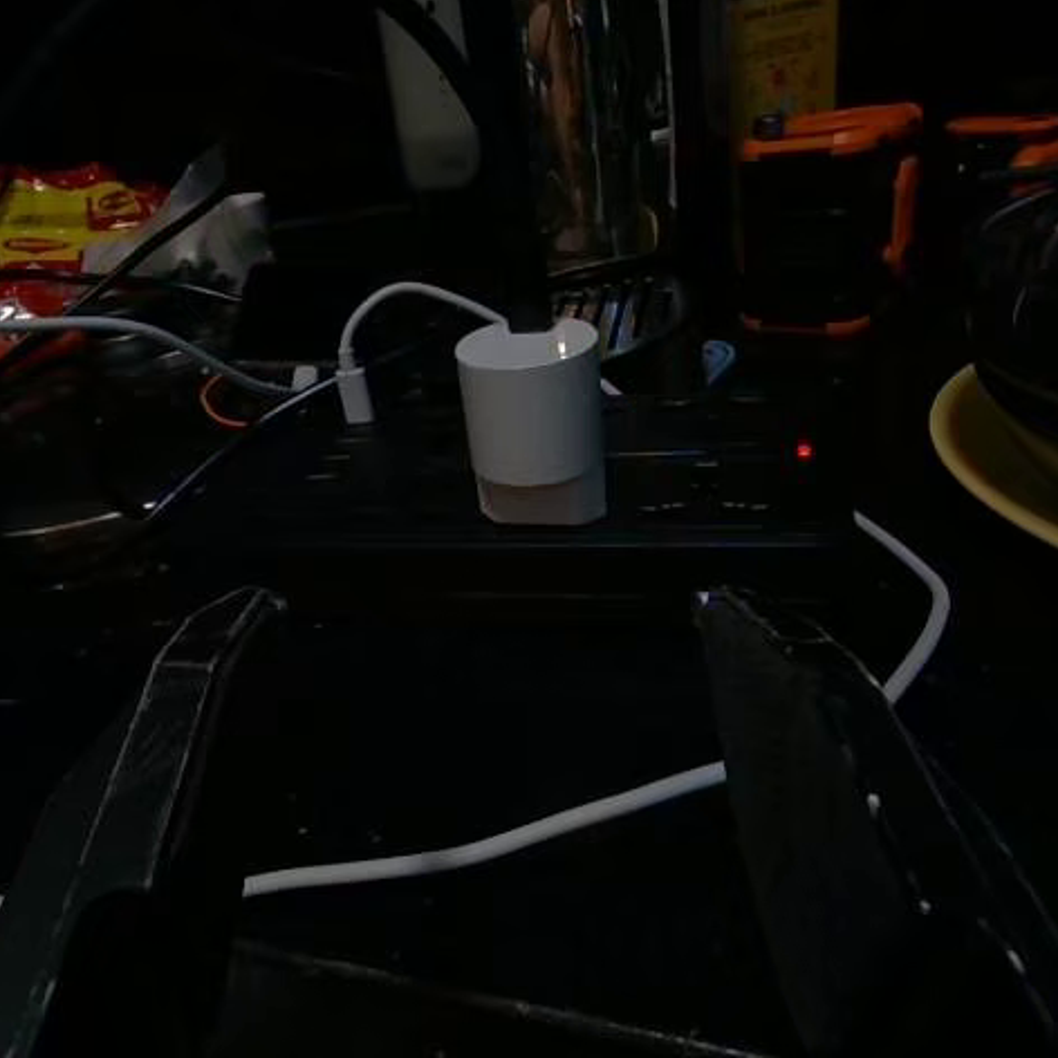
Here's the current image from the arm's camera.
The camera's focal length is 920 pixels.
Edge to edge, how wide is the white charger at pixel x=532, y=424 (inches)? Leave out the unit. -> 1.3
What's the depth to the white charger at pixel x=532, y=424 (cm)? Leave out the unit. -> 21.6
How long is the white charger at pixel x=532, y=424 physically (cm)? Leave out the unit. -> 5.0
